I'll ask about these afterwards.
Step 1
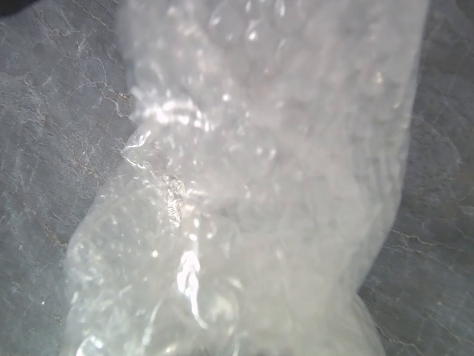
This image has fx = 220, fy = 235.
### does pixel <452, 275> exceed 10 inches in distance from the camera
No

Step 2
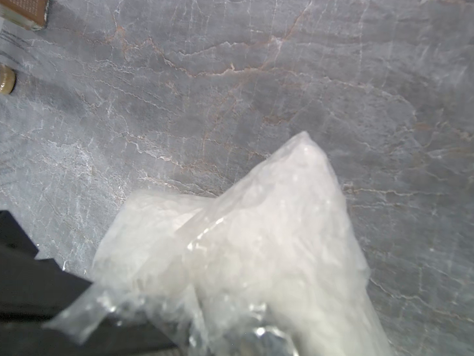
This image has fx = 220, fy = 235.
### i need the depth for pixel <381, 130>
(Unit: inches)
5.3

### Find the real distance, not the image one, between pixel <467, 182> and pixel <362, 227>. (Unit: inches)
2.3

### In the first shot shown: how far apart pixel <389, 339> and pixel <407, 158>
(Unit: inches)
4.0

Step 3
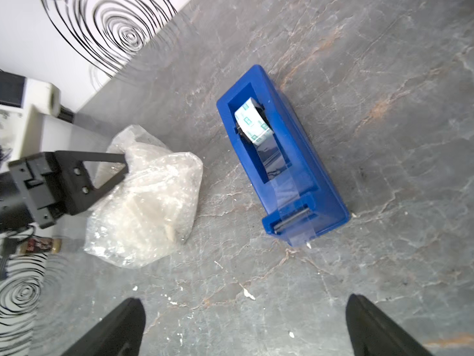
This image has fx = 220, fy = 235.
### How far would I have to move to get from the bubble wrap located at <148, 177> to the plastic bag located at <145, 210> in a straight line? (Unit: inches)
1.7

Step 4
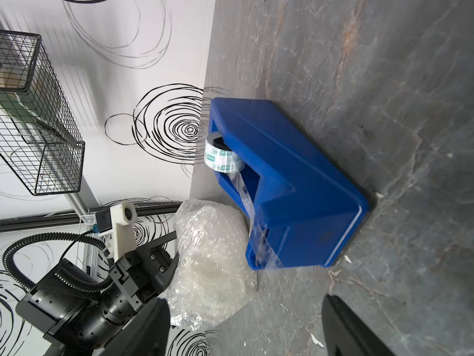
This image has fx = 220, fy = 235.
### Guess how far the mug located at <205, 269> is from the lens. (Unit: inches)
10.3

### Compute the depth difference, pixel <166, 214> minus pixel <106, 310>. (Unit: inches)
28.0

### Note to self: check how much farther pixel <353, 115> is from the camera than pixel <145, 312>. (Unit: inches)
2.1

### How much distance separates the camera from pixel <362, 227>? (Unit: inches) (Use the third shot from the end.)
5.3

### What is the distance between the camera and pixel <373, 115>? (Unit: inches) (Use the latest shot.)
4.8

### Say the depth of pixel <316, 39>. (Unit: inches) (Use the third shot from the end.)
6.1

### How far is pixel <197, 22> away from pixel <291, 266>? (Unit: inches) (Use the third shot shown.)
17.1

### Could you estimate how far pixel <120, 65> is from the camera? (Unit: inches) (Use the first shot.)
6.8

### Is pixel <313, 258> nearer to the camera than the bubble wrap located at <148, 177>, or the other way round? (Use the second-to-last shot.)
pixel <313, 258>

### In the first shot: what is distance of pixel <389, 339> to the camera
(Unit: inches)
4.9

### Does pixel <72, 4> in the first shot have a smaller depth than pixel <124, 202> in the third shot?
Yes

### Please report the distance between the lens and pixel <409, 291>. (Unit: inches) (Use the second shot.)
4.9

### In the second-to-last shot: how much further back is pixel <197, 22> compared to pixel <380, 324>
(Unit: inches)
13.8

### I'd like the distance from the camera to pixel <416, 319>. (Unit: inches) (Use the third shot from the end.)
4.8

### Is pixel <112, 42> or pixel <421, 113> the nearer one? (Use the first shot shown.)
pixel <421, 113>

